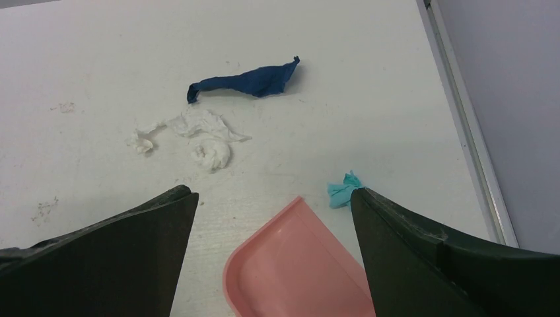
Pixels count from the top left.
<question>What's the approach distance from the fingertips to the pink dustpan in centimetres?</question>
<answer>1.6 centimeters</answer>
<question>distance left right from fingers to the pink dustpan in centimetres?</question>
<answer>2.1 centimeters to the right</answer>
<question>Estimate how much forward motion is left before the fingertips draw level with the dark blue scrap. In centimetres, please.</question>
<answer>23.2 centimeters</answer>
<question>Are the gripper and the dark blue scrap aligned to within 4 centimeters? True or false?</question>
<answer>false</answer>
